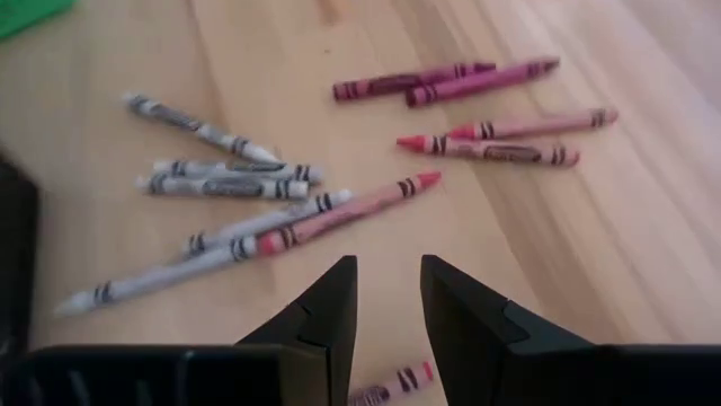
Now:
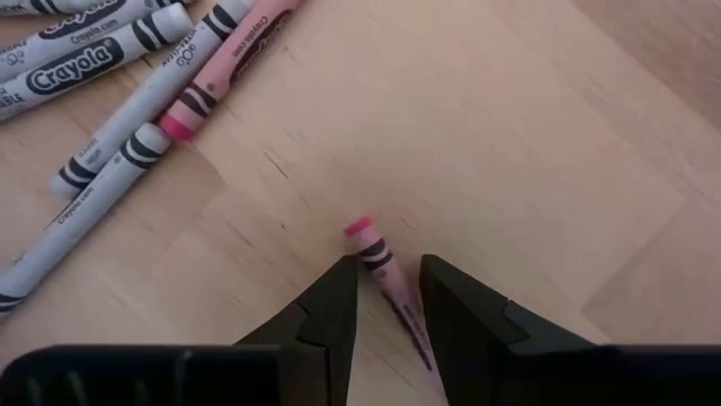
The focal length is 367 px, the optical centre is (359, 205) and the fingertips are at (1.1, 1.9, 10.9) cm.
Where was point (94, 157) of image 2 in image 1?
[212, 242]
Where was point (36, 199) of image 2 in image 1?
[164, 246]
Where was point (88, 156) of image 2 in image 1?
[210, 240]
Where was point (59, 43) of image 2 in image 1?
[232, 173]
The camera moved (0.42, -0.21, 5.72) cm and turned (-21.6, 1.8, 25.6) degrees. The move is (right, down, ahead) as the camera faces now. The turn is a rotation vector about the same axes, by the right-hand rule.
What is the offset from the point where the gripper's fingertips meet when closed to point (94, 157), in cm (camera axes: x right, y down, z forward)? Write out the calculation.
In image 1: (212, 242)
Lens distortion: small
Corrected for the turn = (212, 242) rotated by (21.6, -1.8, -25.6) degrees = (199, 170)
Parallax in x = 199 - 94 = 105 px
Pixels from centre = 199 - 359 = -160 px
Depth = (focal length * move right - pixels from centre * move ahead) / parallax = (367 * 0.42 - (-160) * 5.72) / 105 = (154.14 - (-915.2)) / 105 = 1069.34 / 105 = 10.2 cm
Right of the camera ≈ -7.5 cm
Down from the camera ≈ -1.4 cm
From the fingertips = (right, down, depth) - fingertips = (-7.5, -1.4, 10.2) - (1.1, 1.9, 10.9) = (-8.6, -3.3, -0.7) cm
Is that point where the fingertips would close? no
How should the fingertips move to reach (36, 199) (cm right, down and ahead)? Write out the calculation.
In image 1: (164, 246)
Lens distortion: small
Corrected for the turn = (164, 246) rotated by (21.6, -1.8, -25.6) degrees = (159, 194)
Parallax in x = 159 - 36 = 123 px
Pixels from centre = 159 - 359 = -200 px
Depth = (focal length * move right - pixels from centre * move ahead) / parallax = (367 * 0.42 - (-200) * 5.72) / 123 = (154.14 - (-1144)) / 123 = 1298.14 / 123 = 10.6 cm
Right of the camera ≈ -9.5 cm
Down from the camera ≈ -0.2 cm
From the fingertips = (right, down, depth) - fingertips = (-9.5, -0.2, 10.6) - (1.1, 1.9, 10.9) = (-10.6, -2.1, -0.3) cm
Is that point where the fingertips would close? no
